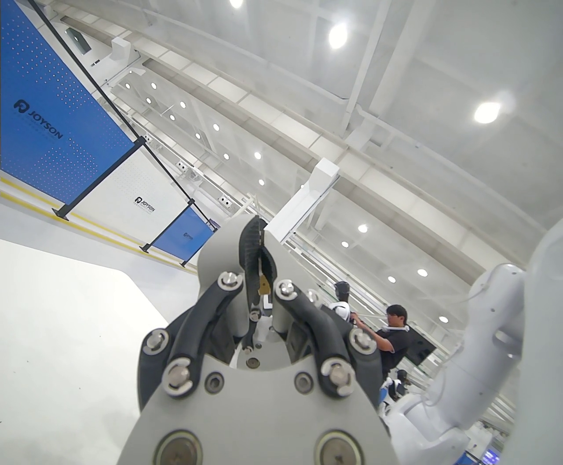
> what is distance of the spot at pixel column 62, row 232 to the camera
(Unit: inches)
About 70.0 inches.
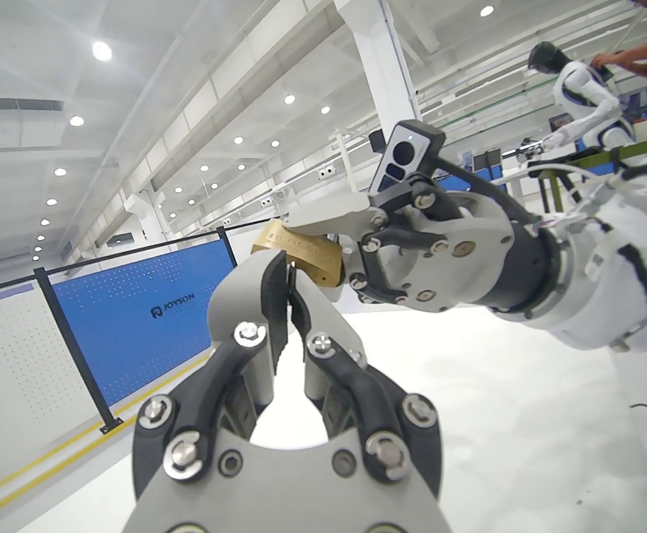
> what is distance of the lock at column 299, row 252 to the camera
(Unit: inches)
About 5.6 inches.
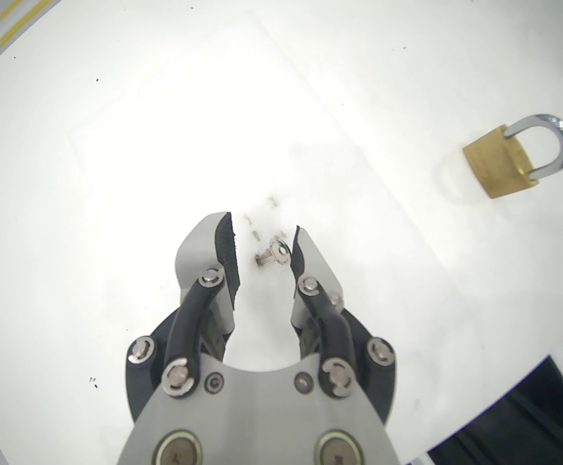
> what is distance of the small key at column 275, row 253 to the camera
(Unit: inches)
About 6.1 inches.
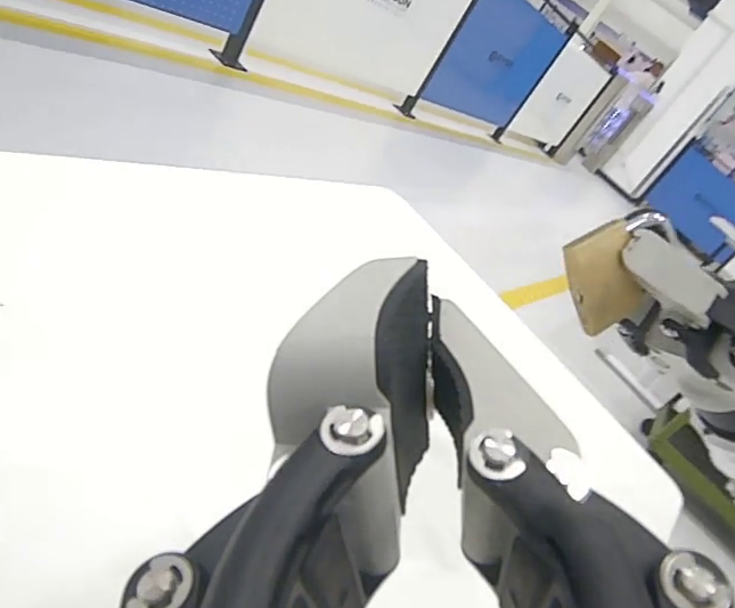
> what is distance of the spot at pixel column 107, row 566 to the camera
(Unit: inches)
About 11.0 inches.
